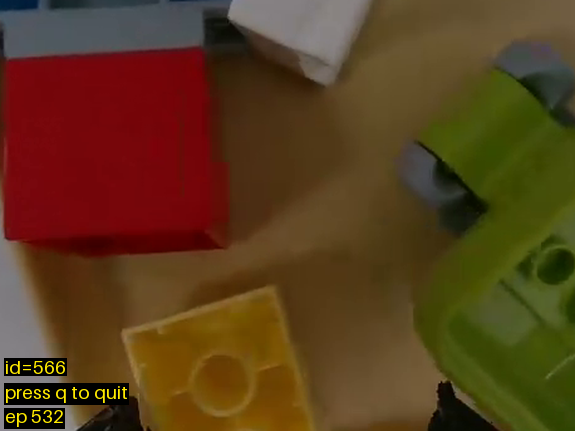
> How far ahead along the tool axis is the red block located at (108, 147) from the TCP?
5 mm along the approach axis.
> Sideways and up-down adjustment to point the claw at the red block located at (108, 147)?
27 mm to the left and 53 mm up, roughly.
